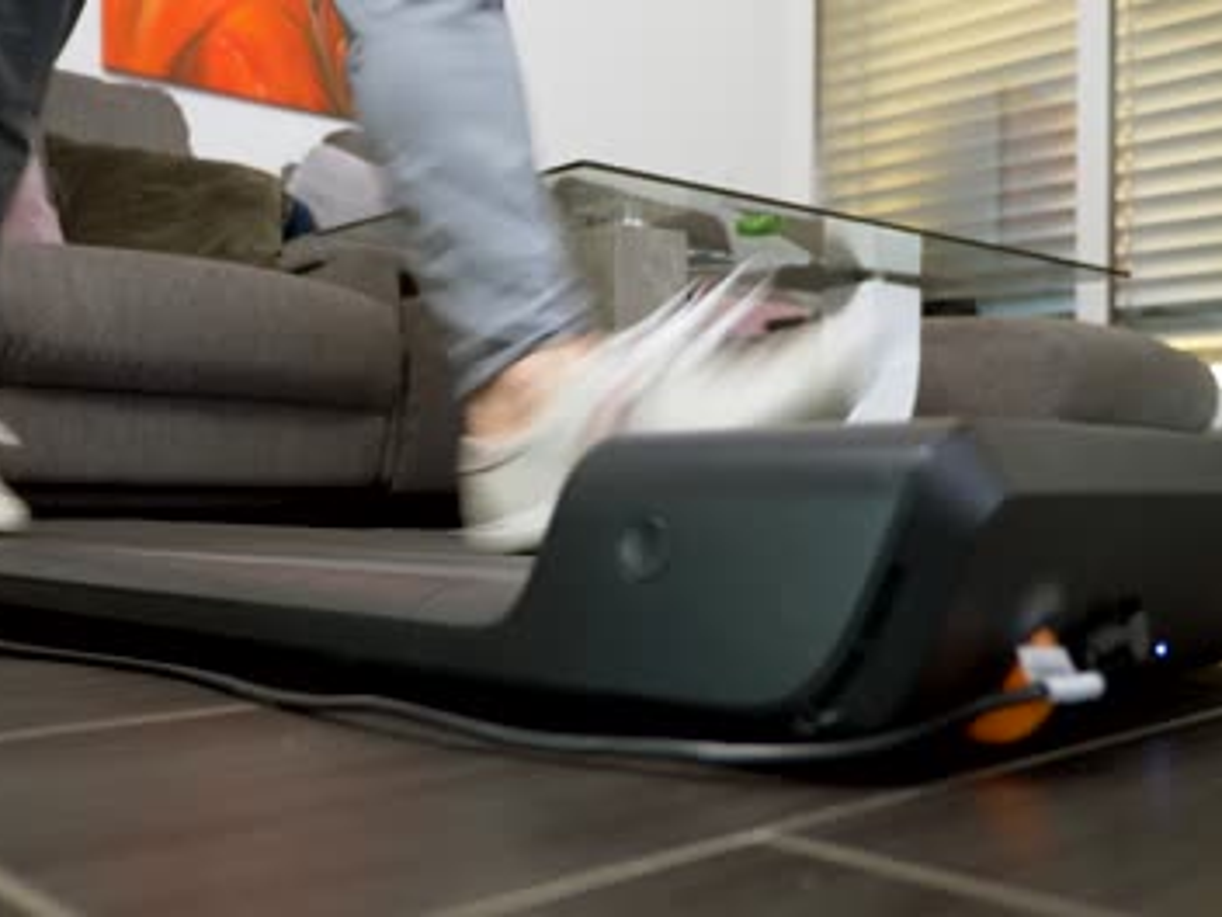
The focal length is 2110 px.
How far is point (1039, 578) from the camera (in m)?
1.055
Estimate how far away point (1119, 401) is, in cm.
253.8
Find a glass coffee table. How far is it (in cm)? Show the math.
Pixel: (744, 227)
Opposite edges: (328, 234), (1119, 276)
Apparent size = √((1119 - 328)² + (276 - 234)²) = 792 px
True size ≈ 99.6 cm
Distance = focal length × true size / apparent size = 2110 × 99.6 / 792 = 265.3 cm
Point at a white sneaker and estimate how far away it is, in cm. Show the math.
Pixel: (692, 394)
Opposite edges: (459, 481), (918, 314)
Apparent size = √((918 - 459)² + (481 - 314)²) = 488 px
True size ≈ 28.4 cm
Distance = focal length × true size / apparent size = 2110 × 28.4 / 488 = 122.8 cm
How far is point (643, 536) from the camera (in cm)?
108.0
